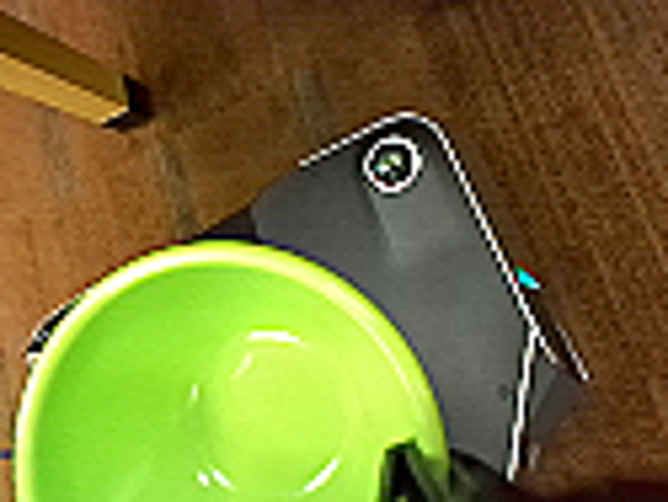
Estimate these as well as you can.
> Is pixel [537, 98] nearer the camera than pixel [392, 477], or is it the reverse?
Pixel [392, 477].
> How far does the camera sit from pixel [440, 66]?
Approximately 72.0 cm.
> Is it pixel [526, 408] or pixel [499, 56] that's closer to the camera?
Pixel [526, 408].
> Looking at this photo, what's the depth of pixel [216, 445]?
Approximately 15.6 cm.
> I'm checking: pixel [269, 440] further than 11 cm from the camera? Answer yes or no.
Yes.
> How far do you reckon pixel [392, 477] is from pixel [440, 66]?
Approximately 70.7 cm.
